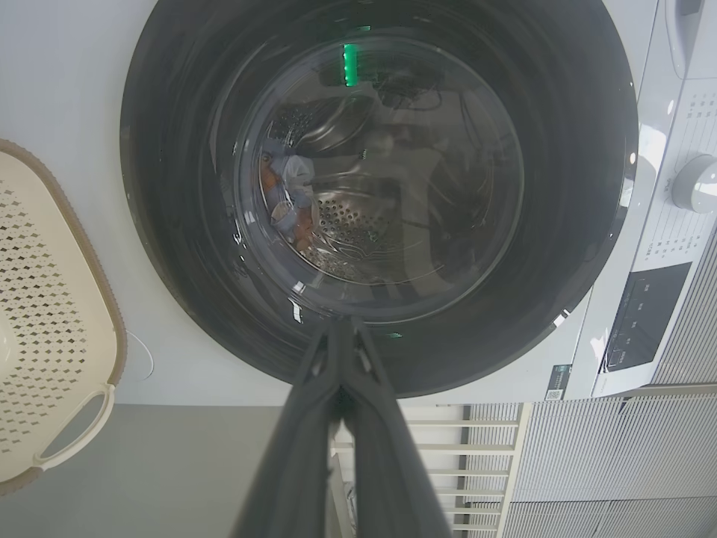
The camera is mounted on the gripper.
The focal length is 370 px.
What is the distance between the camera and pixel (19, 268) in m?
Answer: I'd say 0.387 m.
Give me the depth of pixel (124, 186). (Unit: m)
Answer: Looks like 0.330 m.
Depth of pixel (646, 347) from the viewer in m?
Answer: About 0.429 m.
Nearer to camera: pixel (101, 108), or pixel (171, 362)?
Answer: Pixel (101, 108) is nearer the lens.
